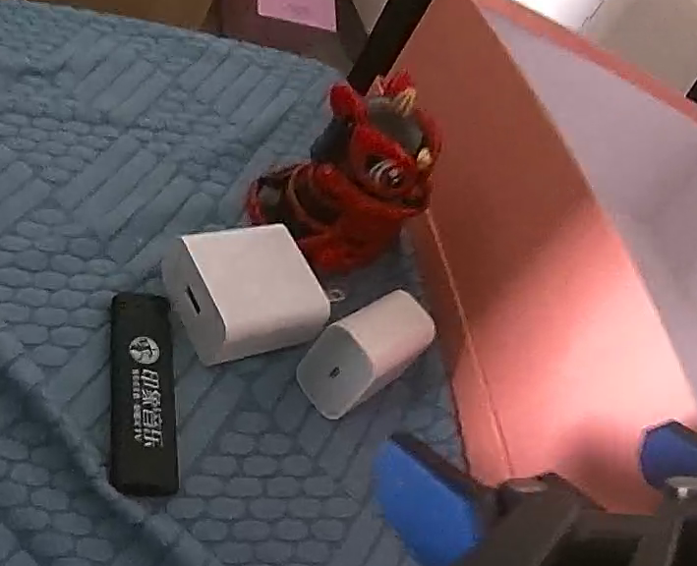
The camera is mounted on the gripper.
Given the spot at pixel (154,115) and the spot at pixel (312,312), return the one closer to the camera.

the spot at pixel (312,312)

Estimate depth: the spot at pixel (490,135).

35.2 cm

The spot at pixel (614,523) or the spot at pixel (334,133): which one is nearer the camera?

the spot at pixel (614,523)

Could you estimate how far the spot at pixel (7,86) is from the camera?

33.7 cm

